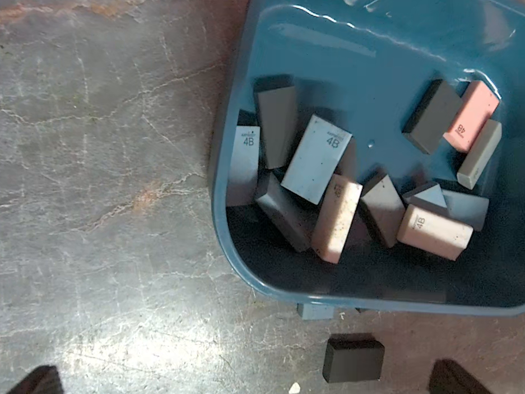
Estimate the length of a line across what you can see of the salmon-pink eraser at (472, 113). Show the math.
Physical size ~ 4.9 cm
Edge pixels: (454, 147), (487, 87)
Apparent size = sqrt((487 - 454)**2 + (147 - 87)**2) = 68 px
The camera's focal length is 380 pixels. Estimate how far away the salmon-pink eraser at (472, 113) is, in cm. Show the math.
Distance = focal length * physical size / apparent size = 380 * 4.9 / 68 = 27.4 cm
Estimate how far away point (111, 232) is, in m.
0.217
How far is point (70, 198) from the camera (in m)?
0.208
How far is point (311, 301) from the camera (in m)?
0.186
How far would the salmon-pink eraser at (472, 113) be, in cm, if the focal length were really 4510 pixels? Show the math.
Distance = focal length * physical size / apparent size = 4510 * 4.9 / 68 = 325.0 cm
